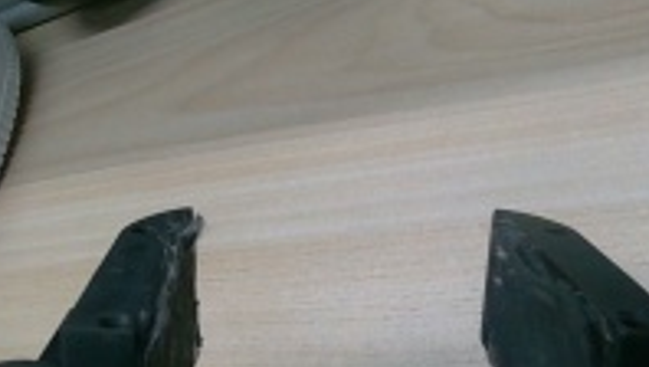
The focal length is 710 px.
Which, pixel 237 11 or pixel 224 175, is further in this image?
pixel 237 11

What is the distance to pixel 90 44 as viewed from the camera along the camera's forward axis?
27.2 cm

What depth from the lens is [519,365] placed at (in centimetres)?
9.0

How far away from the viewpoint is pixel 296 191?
169 millimetres

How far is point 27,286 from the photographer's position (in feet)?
0.641

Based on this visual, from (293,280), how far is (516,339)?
69mm

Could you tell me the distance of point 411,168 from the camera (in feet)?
0.514

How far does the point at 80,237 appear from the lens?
19.8 cm

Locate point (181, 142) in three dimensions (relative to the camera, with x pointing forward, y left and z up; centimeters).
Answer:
(20.3, 4.1, 1.2)

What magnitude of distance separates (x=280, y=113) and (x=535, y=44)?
0.066 meters

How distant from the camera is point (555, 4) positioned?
0.168 metres

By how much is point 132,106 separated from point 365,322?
0.126 meters

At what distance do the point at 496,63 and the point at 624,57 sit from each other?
2.7 centimetres

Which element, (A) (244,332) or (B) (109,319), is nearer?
(B) (109,319)

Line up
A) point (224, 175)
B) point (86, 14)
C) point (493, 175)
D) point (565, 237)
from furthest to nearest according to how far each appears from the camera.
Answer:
point (86, 14), point (224, 175), point (493, 175), point (565, 237)

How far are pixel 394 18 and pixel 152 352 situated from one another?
0.139m

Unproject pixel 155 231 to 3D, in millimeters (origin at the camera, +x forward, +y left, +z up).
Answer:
(93, 23, -6)

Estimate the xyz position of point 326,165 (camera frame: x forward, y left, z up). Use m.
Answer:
(0.170, 0.000, 0.004)

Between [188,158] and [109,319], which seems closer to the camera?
[109,319]

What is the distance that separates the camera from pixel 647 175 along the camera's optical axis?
0.428 ft

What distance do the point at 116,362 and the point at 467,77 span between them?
118 mm

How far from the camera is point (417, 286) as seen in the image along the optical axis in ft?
0.450

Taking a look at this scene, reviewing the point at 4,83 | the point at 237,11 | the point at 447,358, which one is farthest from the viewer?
the point at 4,83
